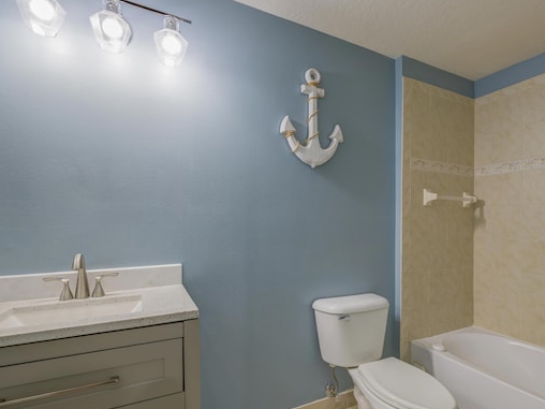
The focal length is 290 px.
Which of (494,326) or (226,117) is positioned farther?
(494,326)

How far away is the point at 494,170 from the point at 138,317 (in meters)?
2.53

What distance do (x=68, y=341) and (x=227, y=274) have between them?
738mm

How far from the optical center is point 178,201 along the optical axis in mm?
1429

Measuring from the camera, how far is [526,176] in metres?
1.91

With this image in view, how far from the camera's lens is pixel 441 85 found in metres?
2.10

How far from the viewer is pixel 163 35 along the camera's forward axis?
4.25 feet

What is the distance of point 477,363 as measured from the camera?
201 centimetres

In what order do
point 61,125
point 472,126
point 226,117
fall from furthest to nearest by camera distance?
point 472,126
point 226,117
point 61,125

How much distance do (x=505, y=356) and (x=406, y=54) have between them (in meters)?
2.24

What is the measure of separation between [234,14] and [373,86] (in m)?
0.99

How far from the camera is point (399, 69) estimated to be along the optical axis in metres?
1.96

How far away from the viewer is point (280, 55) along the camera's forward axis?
1652 millimetres

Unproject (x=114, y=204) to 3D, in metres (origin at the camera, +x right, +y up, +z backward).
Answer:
(-0.69, 0.00, -1.32)

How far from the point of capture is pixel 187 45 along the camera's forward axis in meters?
1.36

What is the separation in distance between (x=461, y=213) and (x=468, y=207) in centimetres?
10

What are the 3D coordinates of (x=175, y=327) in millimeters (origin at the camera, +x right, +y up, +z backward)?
(-313, -404, -964)

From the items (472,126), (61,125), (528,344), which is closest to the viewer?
(61,125)

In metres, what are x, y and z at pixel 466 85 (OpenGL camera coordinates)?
(1.59, 0.97, -2.23)

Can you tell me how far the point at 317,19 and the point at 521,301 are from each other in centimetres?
234

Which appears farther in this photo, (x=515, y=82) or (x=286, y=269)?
(x=515, y=82)

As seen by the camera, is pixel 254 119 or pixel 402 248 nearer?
pixel 254 119

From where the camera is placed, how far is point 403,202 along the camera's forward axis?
1931 mm
